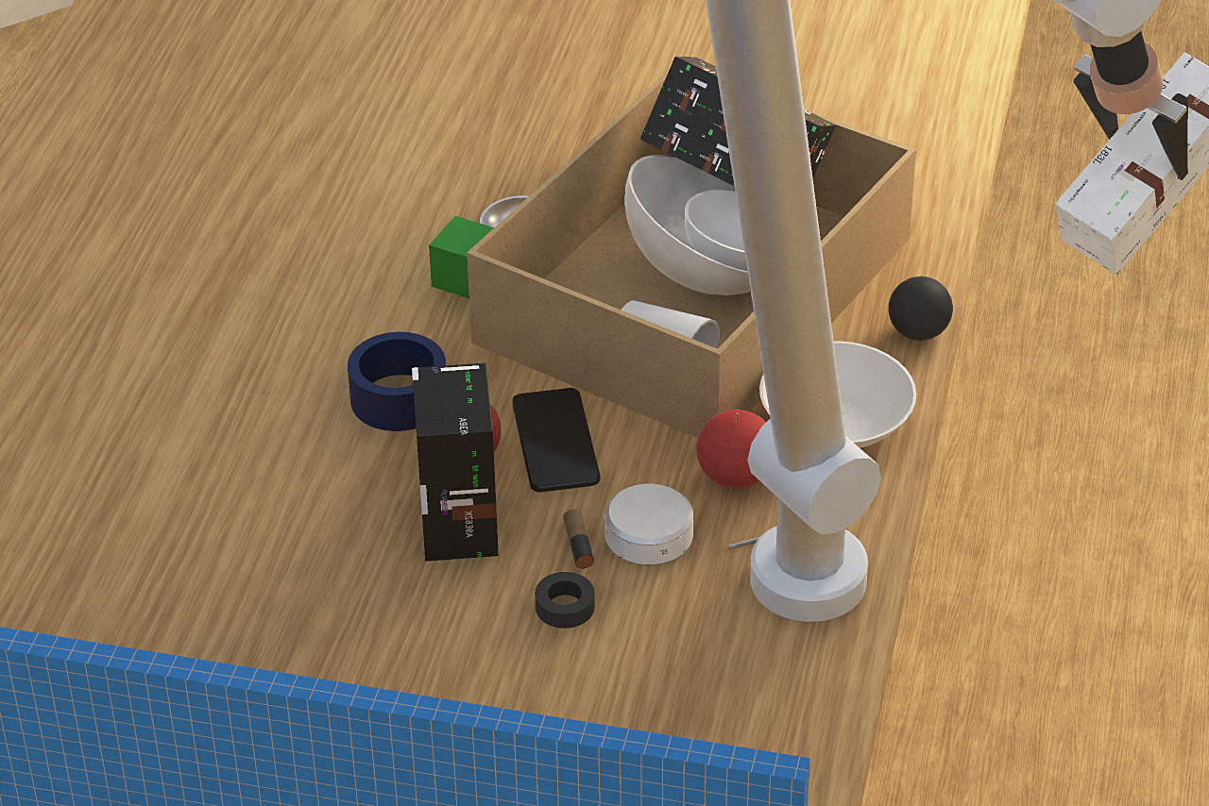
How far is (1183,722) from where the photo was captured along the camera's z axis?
3796 millimetres

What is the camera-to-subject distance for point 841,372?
9.655 ft

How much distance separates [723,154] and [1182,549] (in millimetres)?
1309

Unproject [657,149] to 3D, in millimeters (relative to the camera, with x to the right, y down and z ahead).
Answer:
(59, -282, 3207)

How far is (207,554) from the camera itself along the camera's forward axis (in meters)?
2.77

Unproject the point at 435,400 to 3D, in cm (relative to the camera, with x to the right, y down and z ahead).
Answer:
(-15.7, -0.2, 269.5)

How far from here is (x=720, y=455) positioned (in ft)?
9.16

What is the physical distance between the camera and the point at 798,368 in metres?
2.50

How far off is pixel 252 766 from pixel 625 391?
39.84 inches

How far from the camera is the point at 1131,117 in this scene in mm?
2671

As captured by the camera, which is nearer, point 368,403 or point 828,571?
point 828,571

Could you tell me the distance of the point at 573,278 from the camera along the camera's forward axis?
3.08 metres

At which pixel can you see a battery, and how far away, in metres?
[578, 539], 2.759 metres

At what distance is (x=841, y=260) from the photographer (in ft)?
9.80

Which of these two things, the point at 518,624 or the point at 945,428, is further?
the point at 945,428

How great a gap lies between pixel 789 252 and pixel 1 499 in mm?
891

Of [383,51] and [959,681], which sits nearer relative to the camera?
[383,51]

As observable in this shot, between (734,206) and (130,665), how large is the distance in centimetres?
126.2
